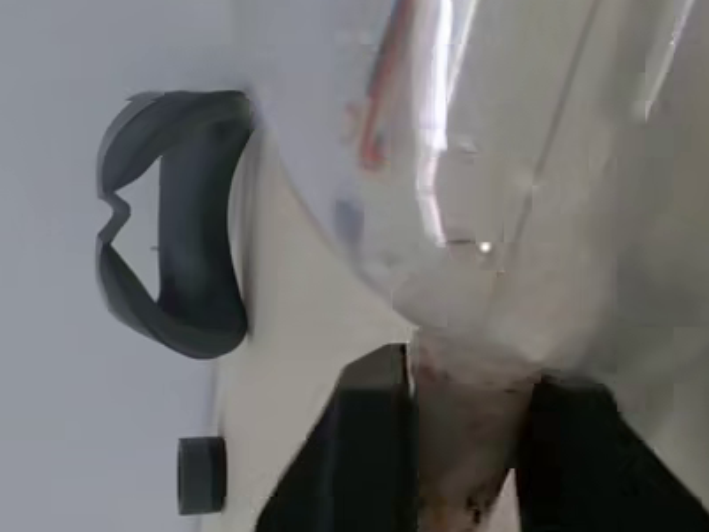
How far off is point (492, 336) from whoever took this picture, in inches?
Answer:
3.1in or so.
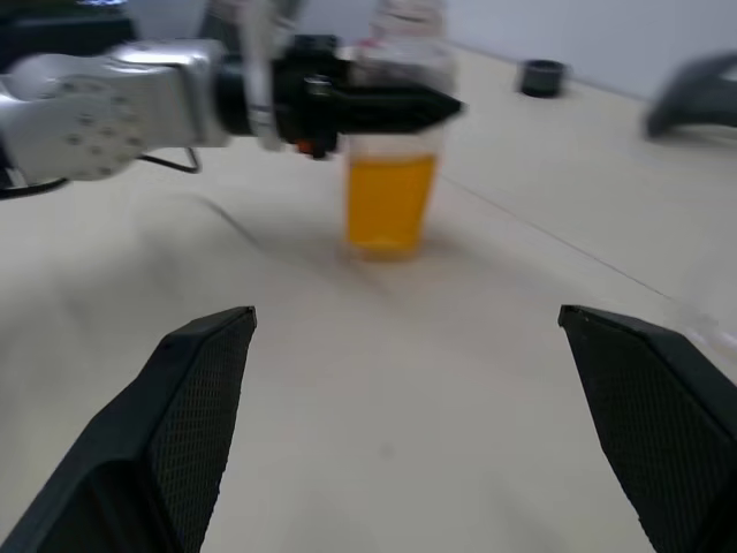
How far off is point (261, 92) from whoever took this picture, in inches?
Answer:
10.2in or so.
